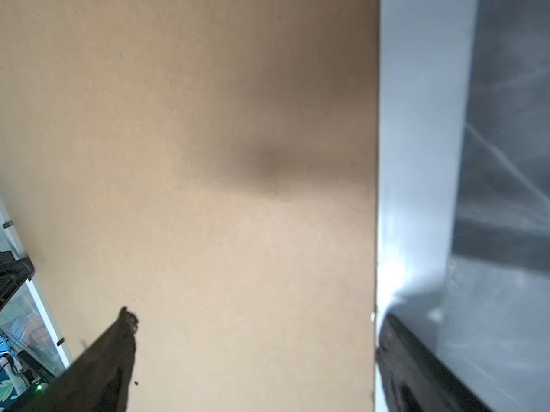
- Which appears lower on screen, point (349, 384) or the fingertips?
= point (349, 384)
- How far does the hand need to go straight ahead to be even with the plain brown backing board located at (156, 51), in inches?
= 2.2
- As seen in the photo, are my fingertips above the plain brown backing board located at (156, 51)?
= no
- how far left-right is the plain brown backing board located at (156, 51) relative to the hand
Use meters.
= left by 0.036
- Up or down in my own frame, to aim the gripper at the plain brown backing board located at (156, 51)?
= up
